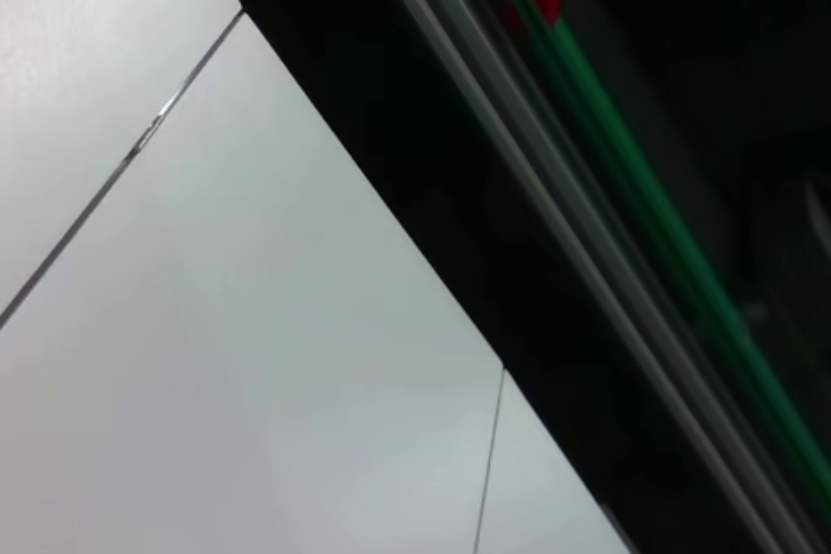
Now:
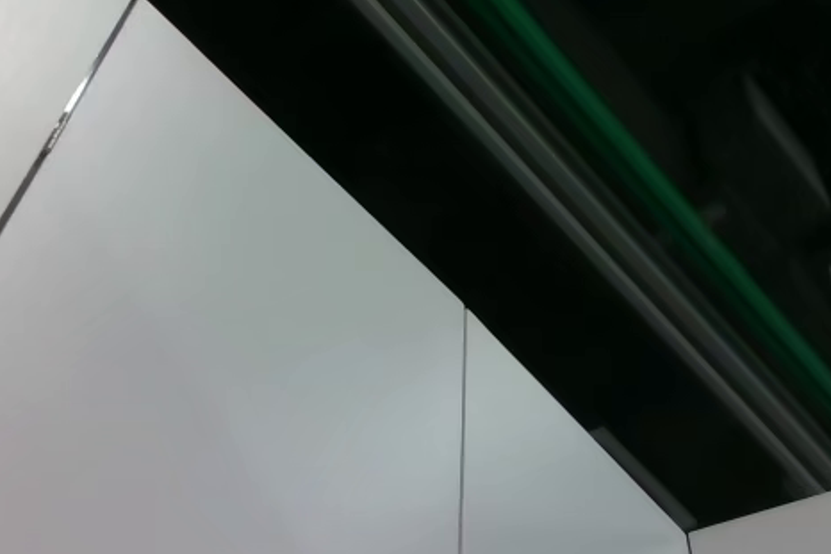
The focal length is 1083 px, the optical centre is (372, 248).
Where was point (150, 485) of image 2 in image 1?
[182, 495]
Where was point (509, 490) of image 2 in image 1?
out of view
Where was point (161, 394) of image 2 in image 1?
[205, 406]
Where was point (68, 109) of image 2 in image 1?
[162, 112]
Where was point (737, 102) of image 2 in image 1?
[793, 206]
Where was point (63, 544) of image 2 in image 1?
[93, 539]
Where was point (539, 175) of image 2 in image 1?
[585, 245]
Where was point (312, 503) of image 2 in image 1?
[331, 539]
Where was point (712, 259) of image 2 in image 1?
[744, 357]
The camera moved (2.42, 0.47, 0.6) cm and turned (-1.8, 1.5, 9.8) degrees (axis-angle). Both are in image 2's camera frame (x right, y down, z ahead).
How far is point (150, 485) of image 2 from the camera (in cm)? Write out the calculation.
Same point in image 1: (182, 495)
Lens distortion: small
Without the rotation = (182, 495) rotated by (1.8, -1.5, -9.8) degrees = (196, 492)
Parallax in x = 196 - 150 = 46 px
Pixels from centre = 196 - 372 = -176 px
Depth = (focal length * move right - pixels from centre * move ahead) / parallax = (1083 * 2.42 - (-176) * 0.6) / 46 = (2620.86 - (-105.6)) / 46 = 2726.46 / 46 = 59.3 cm
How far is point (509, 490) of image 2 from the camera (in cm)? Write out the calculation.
Same point in image 1: out of view, so can't triangulate
Depth by eye: about 89.9 cm
